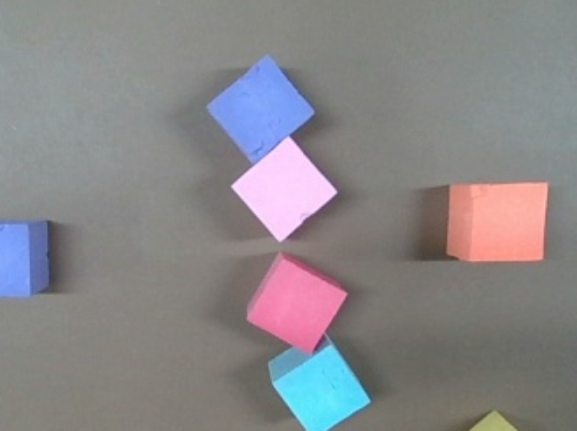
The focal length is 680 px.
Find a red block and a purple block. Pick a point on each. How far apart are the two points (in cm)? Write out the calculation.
Red block: at (295, 302), depth ≈ 55.5 cm
Purple block: at (260, 109), depth ≈ 52.9 cm
Gap in the image plane ≈ 15.3 cm
Depth gap = 55.5 - 52.9 = 2.6 cm
Total distance = √(gap in the image plane² + depth gap²) = √(15.3² + 2.6²) = 15.5 cm
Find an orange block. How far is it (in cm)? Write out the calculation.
Pixel: (498, 221)
Edges: (449, 221), (544, 221)
Apparent size = 544 - 449 = 95 px
Real size ≈ 7.4 cm
Depth = focal length × real size / apparent size = 680 × 7.4 / 95 = 53.0 cm
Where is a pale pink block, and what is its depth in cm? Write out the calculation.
Pixel: (284, 188)
Edges: (256, 213), (313, 164)
Apparent size = √((313 - 256)² + (213 - 164)²) = 75 px
Real size ≈ 5.9 cm
Depth = focal length × real size / apparent size = 680 × 5.9 / 75 = 53.5 cm
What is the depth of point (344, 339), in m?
0.62
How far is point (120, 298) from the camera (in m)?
0.62
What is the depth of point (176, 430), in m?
0.64
